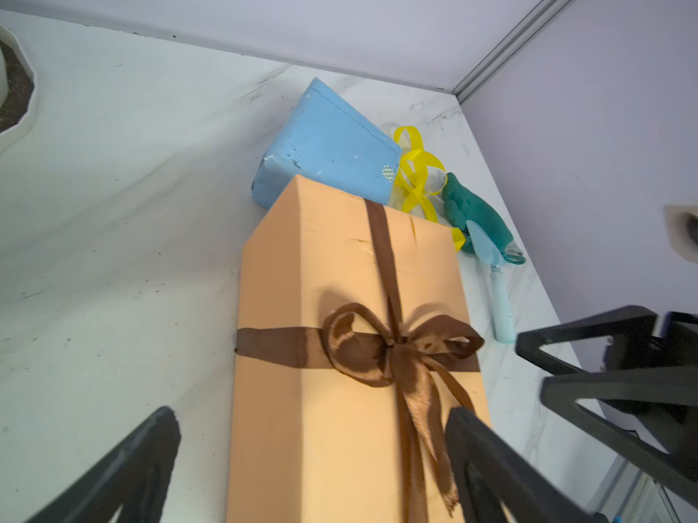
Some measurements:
**Question:** Need to know if point (491, 344) is further from the camera than the tied dark brown bow at (394, 348). True or false?
**Answer:** True

**Question:** Which one is closer up, the loose yellow ribbon at (416, 176) or point (109, 239)?
**Answer:** Point (109, 239)

**Question:** Report the depth value at point (100, 371).
**Answer:** 20.8 cm

**Question:** Distance of point (389, 254) from the lens?
**Answer:** 22.6 cm

**Question:** Point (149, 247) and the tied dark brown bow at (394, 348): distance?
**Answer:** 23.1 cm

**Question:** quick q: point (93, 247) farther from cam than point (322, 372)? True or false?
**Answer:** True

**Question:** Let me know the depth of point (149, 247).
**Answer:** 25.3 cm

